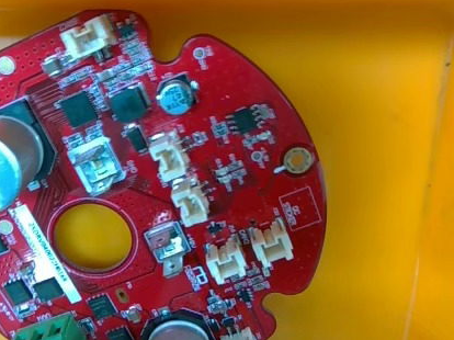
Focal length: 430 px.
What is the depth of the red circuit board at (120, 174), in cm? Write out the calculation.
Actual span ≈ 7.5 cm
Edge pixels: (89, 10), (149, 320)
Span in the image = √((149 - 89)² + (320 - 10)²) = 316 px
Distance from the camera = focal length × actual span / span in the image = 430 × 7.5 / 316 = 10.2 cm
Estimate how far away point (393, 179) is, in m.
0.114
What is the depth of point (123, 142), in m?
0.097
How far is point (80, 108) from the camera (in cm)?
9.4
